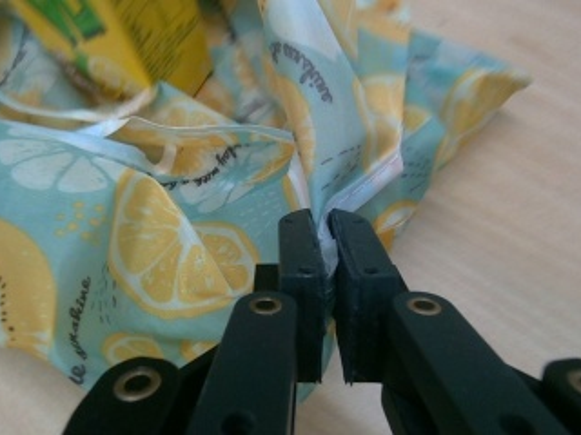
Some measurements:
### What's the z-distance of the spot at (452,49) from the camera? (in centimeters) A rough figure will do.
It's about 17cm away.

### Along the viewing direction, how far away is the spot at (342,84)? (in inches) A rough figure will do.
It's 5in away.

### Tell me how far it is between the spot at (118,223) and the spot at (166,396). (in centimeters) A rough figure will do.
They're about 7cm apart.

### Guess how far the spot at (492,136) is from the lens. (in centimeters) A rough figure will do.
Somewhere near 18cm.

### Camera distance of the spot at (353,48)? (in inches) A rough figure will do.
I'd say 5in.

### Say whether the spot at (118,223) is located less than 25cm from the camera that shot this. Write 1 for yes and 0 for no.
1

